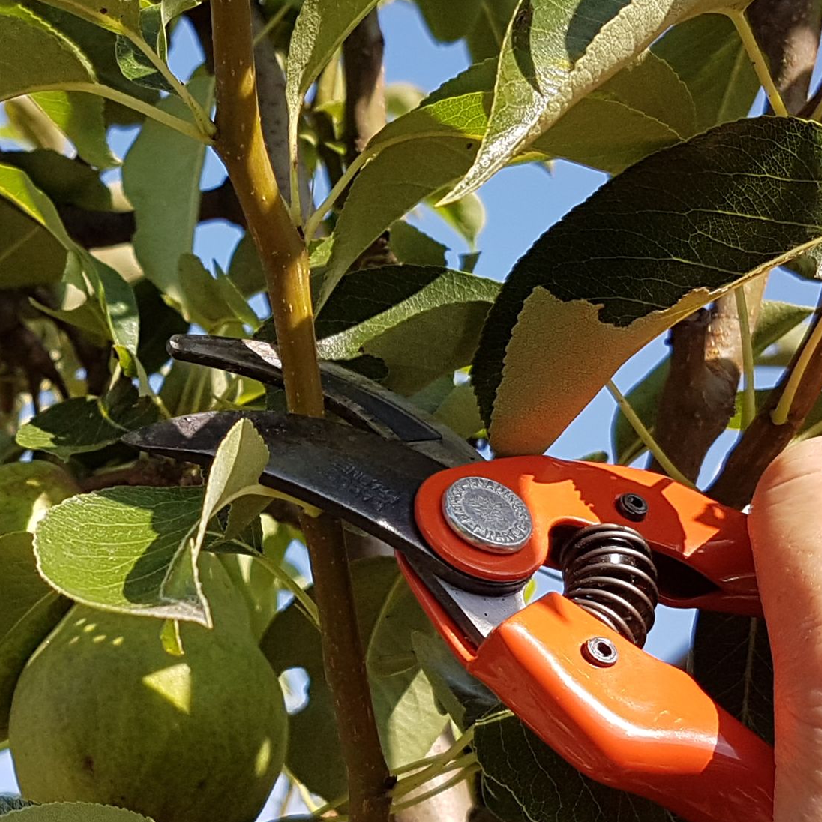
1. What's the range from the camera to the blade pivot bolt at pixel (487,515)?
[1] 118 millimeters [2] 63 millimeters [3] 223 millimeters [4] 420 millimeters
4
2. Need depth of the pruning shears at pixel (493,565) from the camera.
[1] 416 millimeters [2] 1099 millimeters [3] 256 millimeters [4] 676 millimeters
1
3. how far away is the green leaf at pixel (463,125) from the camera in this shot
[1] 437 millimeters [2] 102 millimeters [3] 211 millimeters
1
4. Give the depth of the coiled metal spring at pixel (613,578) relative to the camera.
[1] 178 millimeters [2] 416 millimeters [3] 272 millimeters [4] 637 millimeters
2
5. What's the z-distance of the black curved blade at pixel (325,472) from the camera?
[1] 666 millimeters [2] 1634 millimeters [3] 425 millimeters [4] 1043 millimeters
3
